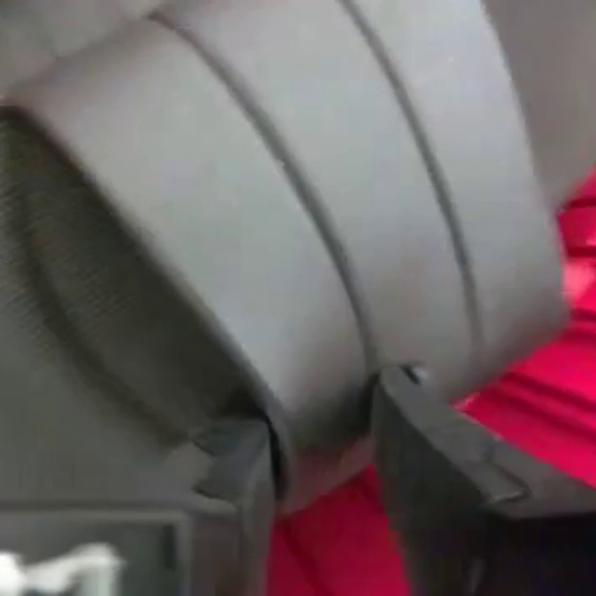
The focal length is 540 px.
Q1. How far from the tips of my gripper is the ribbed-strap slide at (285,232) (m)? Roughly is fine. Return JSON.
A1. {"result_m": 0.03}

